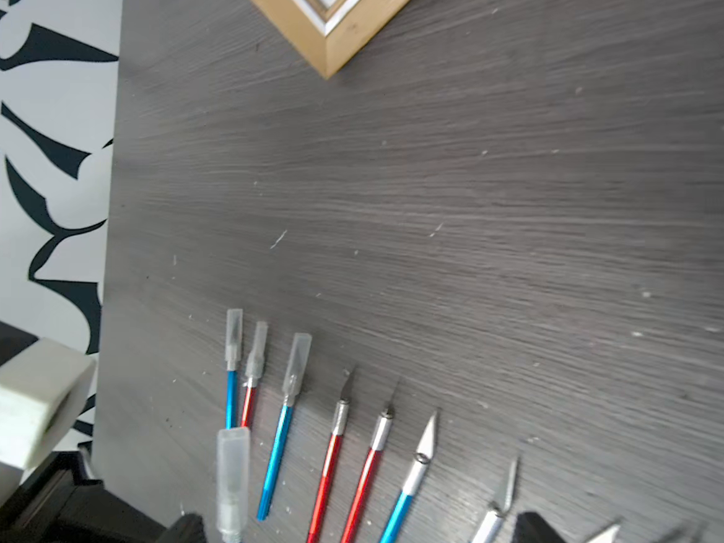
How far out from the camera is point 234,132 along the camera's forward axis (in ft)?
1.24

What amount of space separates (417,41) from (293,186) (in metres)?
0.13

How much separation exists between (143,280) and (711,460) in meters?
0.54

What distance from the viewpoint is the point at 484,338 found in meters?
0.20

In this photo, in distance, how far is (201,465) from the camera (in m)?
0.39

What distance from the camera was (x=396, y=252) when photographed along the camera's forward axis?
24.3 centimetres

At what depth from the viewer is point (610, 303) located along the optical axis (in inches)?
6.41

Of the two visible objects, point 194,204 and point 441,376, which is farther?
point 194,204

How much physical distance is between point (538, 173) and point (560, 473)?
122 millimetres

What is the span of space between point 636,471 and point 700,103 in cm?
12.7

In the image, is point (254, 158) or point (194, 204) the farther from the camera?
point (194, 204)

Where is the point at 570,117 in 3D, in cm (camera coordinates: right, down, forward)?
(8.9, -6.0, 17.8)

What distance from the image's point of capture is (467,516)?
201 millimetres

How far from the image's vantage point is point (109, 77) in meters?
0.64

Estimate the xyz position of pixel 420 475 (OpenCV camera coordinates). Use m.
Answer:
(0.031, 0.102, 0.217)

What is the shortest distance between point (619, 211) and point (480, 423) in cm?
10.8

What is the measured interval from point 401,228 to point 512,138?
0.242 feet

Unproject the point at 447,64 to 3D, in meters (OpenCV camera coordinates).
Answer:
(0.045, -0.101, 0.224)

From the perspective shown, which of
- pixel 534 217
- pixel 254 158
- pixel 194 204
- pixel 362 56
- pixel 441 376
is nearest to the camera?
pixel 534 217

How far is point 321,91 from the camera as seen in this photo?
296mm

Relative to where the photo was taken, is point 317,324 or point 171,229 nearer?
point 317,324

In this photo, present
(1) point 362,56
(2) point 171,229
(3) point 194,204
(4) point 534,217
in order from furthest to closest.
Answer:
(2) point 171,229 > (3) point 194,204 > (1) point 362,56 > (4) point 534,217

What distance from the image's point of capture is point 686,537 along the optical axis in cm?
14.1
